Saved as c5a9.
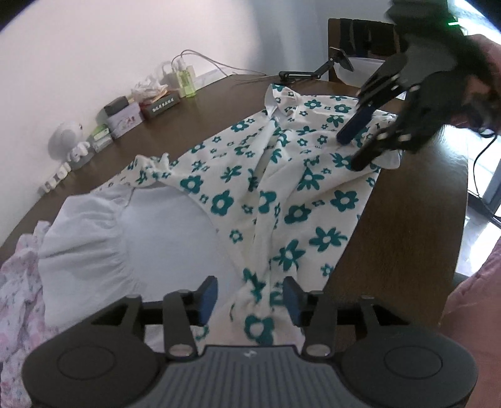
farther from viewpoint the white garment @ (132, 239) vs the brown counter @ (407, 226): The white garment
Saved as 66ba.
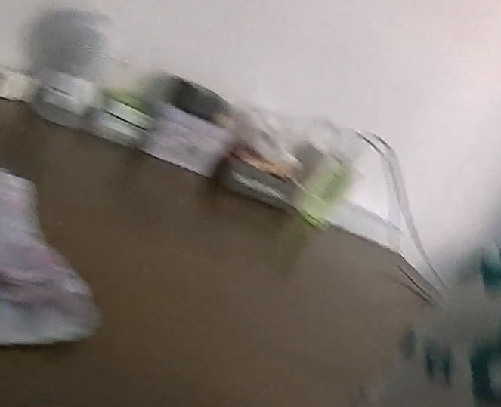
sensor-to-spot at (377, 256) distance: 77.5 centimetres
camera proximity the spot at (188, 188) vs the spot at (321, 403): The spot at (321, 403)
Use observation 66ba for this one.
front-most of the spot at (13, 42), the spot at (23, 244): The spot at (23, 244)
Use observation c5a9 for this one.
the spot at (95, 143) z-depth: 49.1 centimetres
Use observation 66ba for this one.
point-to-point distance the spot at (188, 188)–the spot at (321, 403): 33.9 centimetres
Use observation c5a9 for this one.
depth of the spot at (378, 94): 19.5 centimetres
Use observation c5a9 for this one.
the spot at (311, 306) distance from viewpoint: 9.8 centimetres
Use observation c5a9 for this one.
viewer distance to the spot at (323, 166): 24.0 centimetres
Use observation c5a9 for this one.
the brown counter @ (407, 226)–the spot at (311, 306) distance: 15.8 centimetres
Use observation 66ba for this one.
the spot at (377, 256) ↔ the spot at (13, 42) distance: 57.2 centimetres
